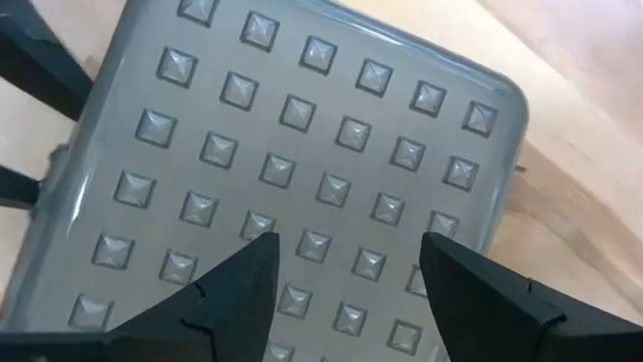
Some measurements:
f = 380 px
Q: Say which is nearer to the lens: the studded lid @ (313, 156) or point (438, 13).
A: Closer: the studded lid @ (313, 156)
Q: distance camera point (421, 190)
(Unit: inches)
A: 5.0 inches, roughly.
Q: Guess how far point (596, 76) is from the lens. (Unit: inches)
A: Estimated at 6.1 inches.
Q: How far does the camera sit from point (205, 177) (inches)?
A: Looks like 4.7 inches.
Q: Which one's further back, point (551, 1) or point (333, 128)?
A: Looks like point (551, 1).
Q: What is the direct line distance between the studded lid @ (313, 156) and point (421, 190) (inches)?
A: Approximately 1.5 inches.
